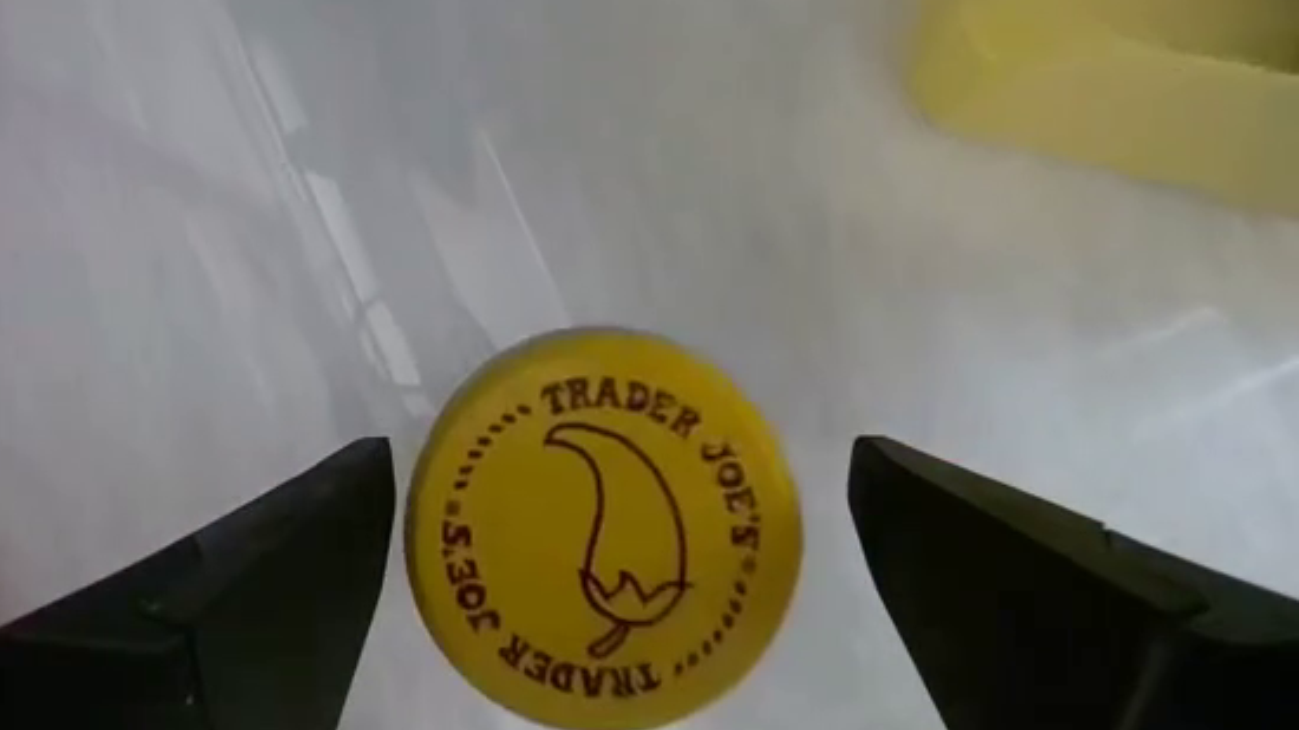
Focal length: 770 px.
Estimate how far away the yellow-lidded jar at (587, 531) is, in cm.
8.6
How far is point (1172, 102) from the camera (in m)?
0.157
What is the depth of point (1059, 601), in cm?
6.8
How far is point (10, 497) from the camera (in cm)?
20.0
